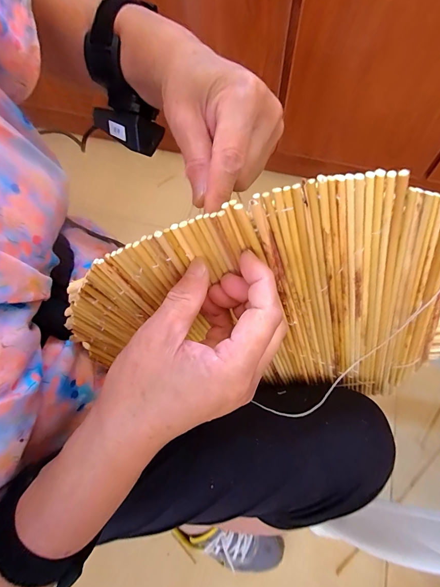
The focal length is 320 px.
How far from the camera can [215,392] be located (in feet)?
0.533

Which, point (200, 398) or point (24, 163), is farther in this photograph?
point (24, 163)

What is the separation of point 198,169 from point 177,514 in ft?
0.980

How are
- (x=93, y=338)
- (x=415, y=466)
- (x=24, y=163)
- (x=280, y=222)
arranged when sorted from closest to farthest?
(x=280, y=222), (x=24, y=163), (x=93, y=338), (x=415, y=466)

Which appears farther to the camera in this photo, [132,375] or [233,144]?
[233,144]

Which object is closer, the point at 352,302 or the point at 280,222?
the point at 280,222

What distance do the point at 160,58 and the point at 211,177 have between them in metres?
0.112

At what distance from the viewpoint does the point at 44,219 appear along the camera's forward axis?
0.775ft

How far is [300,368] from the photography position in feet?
1.053

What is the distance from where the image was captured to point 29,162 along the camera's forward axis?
0.234 metres

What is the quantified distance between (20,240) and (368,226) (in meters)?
0.218

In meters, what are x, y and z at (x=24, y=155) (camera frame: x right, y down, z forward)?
(-0.132, -0.092, 0.230)

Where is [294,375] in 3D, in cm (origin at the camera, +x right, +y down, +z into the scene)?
(7.9, 8.7, 33.2)

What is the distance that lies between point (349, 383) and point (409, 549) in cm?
19.7

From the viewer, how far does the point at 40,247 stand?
23.5cm

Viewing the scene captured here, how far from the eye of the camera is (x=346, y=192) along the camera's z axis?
0.173 m

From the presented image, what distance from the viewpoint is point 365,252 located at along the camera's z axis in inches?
7.93

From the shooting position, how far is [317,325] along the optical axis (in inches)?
10.27

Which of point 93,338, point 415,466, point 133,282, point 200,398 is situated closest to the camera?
point 200,398

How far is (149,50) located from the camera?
9.87 inches

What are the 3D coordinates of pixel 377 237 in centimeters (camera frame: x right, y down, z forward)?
(9.4, -3.3, 19.3)

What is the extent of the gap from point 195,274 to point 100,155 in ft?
4.079

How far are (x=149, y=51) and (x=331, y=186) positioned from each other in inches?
7.14
